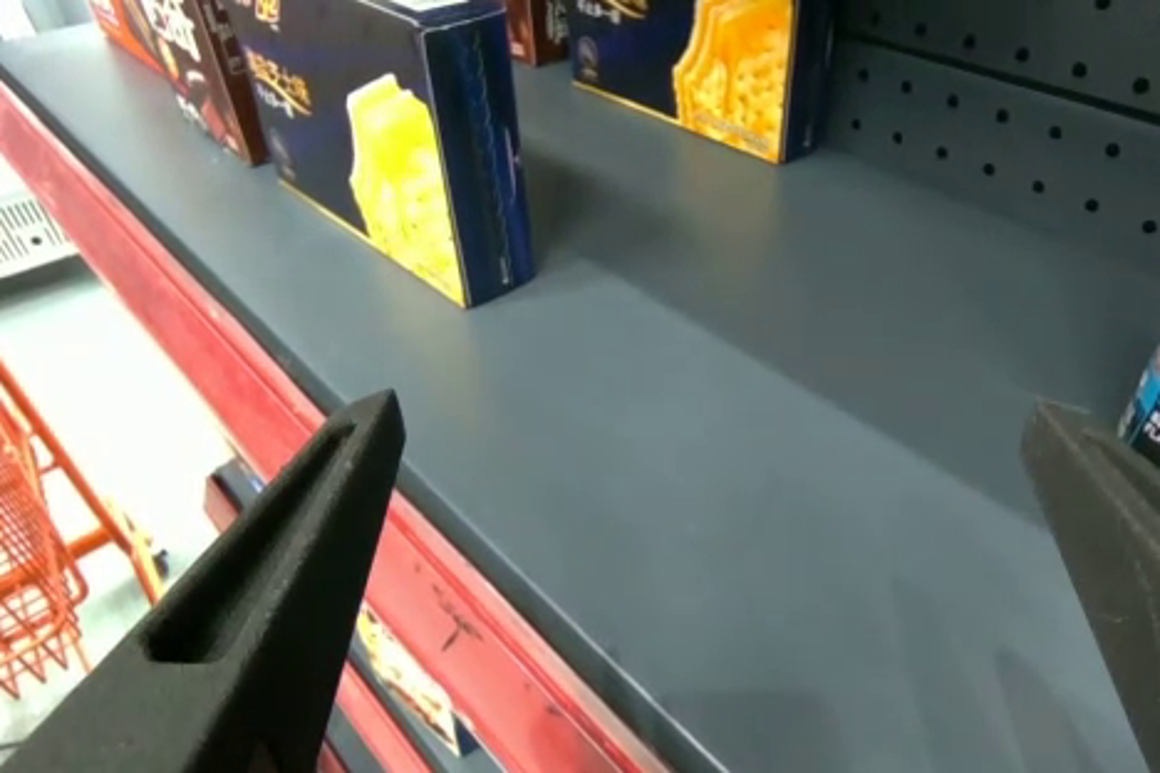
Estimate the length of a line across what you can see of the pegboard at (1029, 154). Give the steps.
Actual span ≈ 5.6 cm
Opposite edges: (1012, 216), (1047, 94)
Span in the image = √((1047 − 1012)² + (216 − 94)²) = 127 px
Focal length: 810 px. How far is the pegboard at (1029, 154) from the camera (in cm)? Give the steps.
Depth = focal length × actual span / span in the image = 810 × 5.6 / 127 = 35.7 cm
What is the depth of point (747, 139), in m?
0.433
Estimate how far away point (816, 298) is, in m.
0.342
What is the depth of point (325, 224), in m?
0.380
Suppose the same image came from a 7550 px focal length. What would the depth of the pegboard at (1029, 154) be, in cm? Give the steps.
Depth = focal length × actual span / span in the image = 7550 × 5.6 / 127 = 332.9 cm
